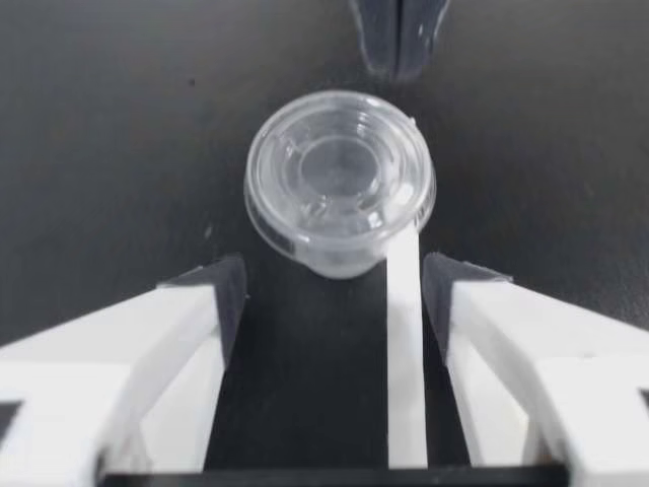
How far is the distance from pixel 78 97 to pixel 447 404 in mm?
124

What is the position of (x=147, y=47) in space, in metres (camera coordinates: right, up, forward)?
(-0.055, 0.054, 0.182)

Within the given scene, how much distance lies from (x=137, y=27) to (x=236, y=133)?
0.159ft

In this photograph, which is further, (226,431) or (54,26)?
(54,26)

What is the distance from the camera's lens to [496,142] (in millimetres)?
166

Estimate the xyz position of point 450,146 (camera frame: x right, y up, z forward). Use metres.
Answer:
(0.027, 0.024, 0.165)

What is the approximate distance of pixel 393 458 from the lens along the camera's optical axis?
13.2 cm

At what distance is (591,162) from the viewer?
0.16m

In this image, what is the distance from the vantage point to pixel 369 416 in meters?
0.14

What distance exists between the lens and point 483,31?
0.597 feet

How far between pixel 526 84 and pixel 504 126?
15mm

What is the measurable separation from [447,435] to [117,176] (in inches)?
3.99

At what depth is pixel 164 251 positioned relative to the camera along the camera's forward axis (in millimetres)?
153

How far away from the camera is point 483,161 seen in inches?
6.43

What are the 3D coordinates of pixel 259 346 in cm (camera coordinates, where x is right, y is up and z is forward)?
(-1.9, -2.4, 14.3)

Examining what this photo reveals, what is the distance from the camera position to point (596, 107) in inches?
6.72

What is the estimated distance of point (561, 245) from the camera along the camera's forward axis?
15.3 centimetres

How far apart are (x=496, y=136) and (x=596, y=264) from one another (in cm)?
4.1
